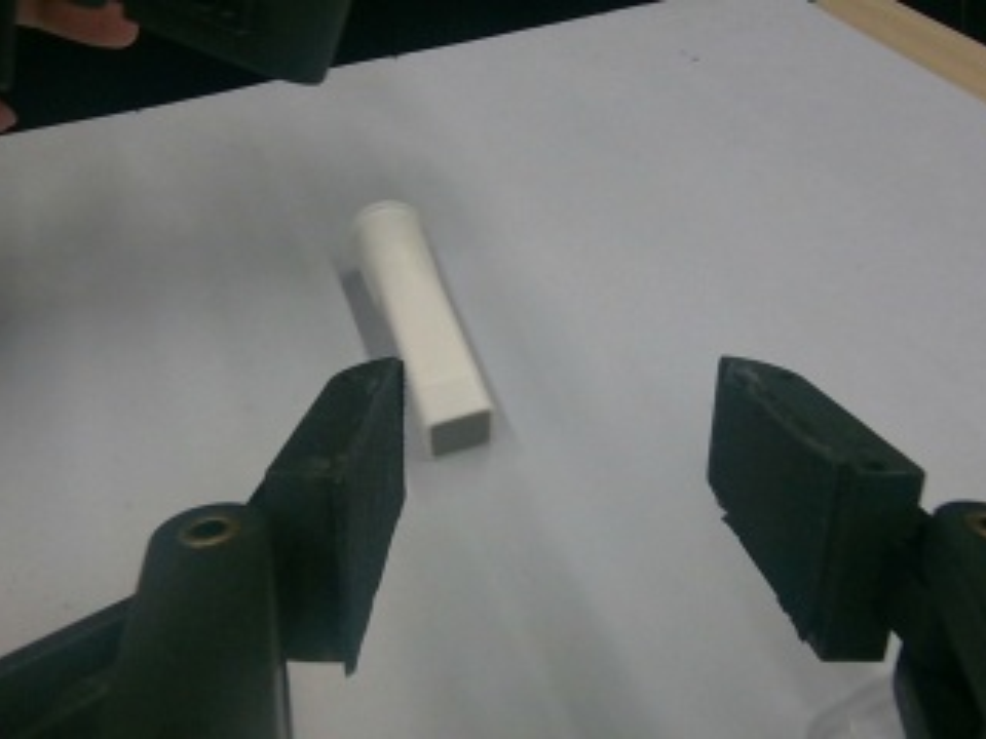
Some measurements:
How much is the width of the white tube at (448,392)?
The span of the white tube at (448,392) from edge to edge is 0.018 m.
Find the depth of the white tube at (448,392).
In this image, the depth of the white tube at (448,392) is roughly 0.184 m.
